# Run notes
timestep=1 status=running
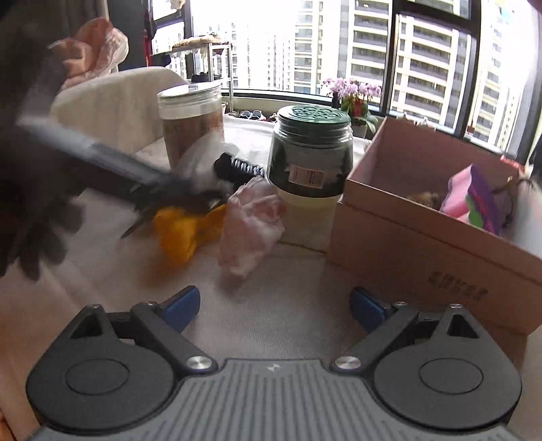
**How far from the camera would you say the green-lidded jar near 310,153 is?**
It's roughly 19.7cm from the lens.

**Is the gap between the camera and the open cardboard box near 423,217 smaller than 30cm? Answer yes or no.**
Yes.

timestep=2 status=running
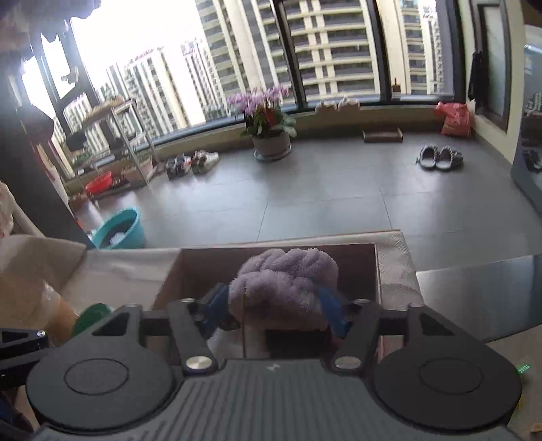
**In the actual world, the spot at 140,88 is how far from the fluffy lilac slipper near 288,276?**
About 256.5cm, straight-line.

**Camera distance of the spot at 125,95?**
Estimated at 190.1cm.

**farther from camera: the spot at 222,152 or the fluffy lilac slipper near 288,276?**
That's the spot at 222,152.

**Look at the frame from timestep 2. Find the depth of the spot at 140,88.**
That's 191.1cm.

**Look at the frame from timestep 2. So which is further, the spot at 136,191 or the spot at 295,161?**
The spot at 136,191 is the more distant one.

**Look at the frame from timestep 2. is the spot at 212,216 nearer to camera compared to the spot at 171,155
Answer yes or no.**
Yes.

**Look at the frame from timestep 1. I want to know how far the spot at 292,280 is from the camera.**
I'd say 17.5cm.

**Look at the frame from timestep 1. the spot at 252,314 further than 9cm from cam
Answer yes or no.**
Yes.

